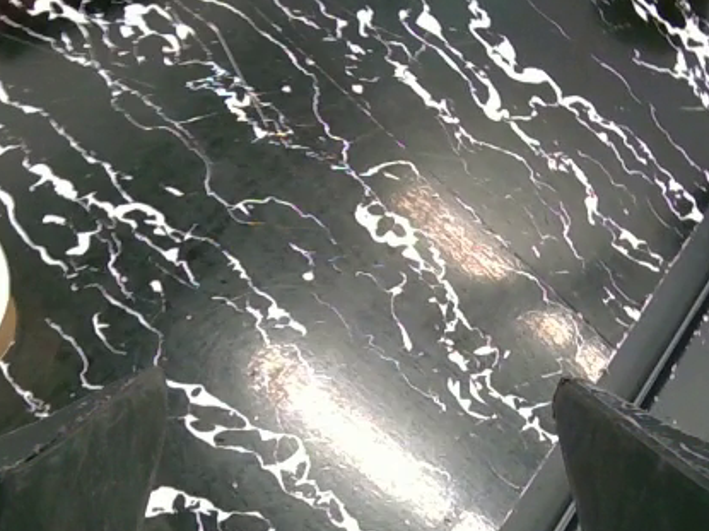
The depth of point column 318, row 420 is 39.7cm.
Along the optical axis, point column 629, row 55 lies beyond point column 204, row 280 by 13.4cm.
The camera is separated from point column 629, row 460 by 10.7cm.
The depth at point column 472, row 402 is 42.5cm.
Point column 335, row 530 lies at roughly 38.3cm from the camera.
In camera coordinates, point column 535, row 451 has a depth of 42.9cm.
